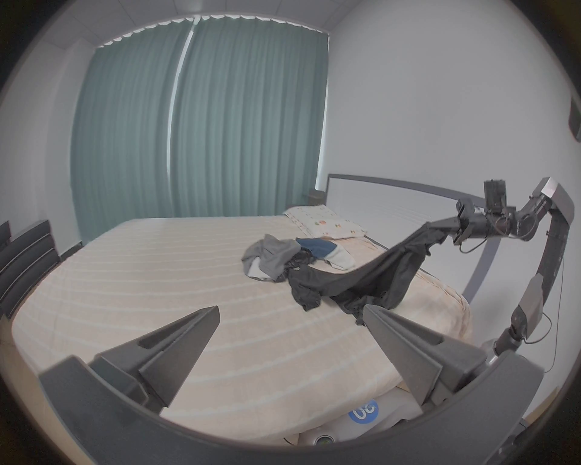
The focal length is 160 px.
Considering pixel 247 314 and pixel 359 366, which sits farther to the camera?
pixel 247 314

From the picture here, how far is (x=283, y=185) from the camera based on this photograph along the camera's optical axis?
5.961 ft

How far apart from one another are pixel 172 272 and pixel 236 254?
1.013 ft

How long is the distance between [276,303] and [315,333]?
161 mm

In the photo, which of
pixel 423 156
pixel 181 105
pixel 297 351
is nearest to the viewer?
pixel 297 351

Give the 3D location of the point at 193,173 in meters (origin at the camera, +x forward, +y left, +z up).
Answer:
(1.446, 1.016, 0.619)

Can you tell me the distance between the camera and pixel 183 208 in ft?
5.037

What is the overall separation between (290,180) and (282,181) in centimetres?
10.8

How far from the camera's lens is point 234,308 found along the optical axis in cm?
44.5

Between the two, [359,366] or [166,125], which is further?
[166,125]

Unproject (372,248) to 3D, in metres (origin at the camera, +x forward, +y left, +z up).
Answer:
(0.941, -0.532, -0.108)

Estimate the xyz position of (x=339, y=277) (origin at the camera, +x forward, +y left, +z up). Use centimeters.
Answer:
(45.9, -15.3, -13.9)

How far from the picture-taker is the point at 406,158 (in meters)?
0.727

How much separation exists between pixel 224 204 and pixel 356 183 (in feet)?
4.425

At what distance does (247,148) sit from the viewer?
1.526m

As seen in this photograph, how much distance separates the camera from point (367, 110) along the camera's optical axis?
3.161ft

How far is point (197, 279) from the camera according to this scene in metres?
0.543

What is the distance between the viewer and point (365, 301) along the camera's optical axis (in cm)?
42.0

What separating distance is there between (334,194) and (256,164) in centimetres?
89.6

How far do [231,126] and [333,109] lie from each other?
1101 millimetres

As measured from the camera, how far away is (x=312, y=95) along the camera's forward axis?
147.5 centimetres

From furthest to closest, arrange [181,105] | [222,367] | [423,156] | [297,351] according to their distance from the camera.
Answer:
1. [181,105]
2. [423,156]
3. [297,351]
4. [222,367]

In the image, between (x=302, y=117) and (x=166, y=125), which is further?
(x=302, y=117)
